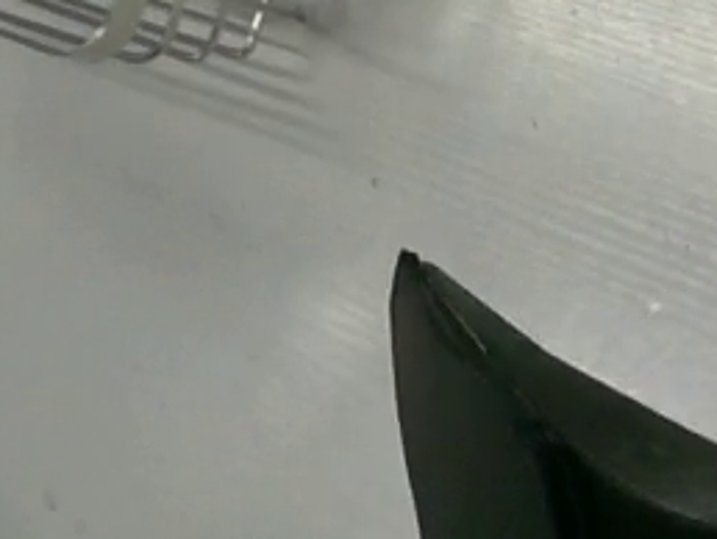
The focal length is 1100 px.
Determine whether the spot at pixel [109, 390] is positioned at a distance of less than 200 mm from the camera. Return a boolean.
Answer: False
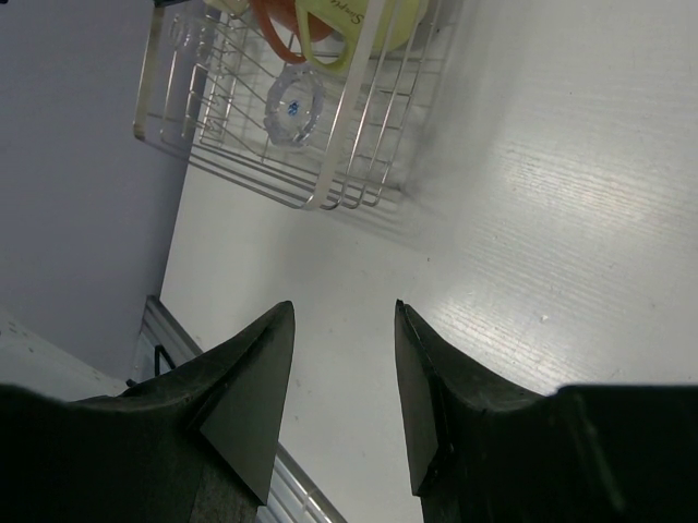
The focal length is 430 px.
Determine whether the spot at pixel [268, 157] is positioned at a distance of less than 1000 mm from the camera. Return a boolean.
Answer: True
